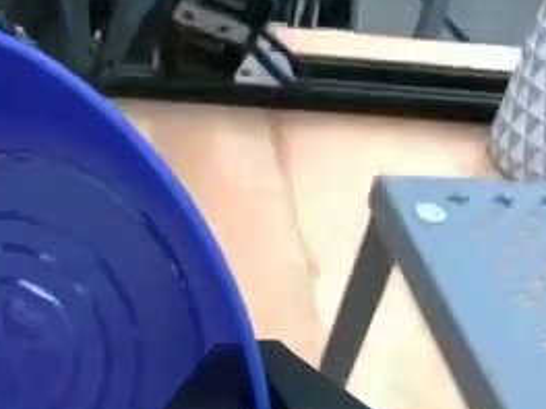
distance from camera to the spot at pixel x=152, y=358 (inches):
5
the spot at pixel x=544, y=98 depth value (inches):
19
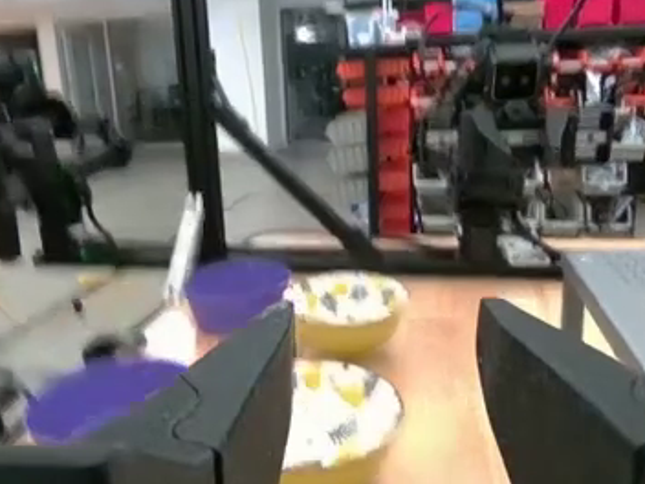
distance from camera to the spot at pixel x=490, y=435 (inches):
17
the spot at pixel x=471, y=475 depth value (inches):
15
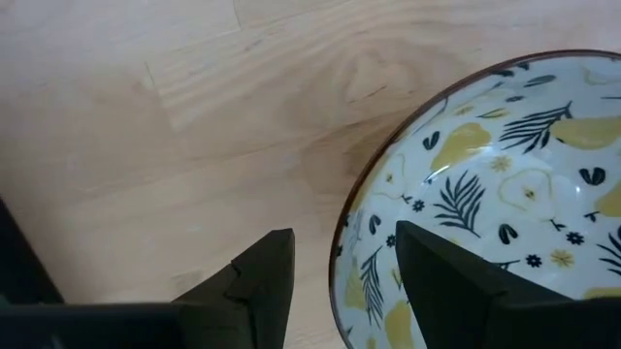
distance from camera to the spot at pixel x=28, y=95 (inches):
6
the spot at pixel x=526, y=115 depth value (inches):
4
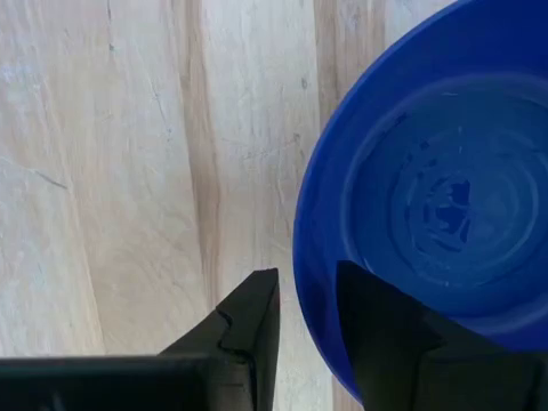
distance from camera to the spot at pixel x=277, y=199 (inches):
6
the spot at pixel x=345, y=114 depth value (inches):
4
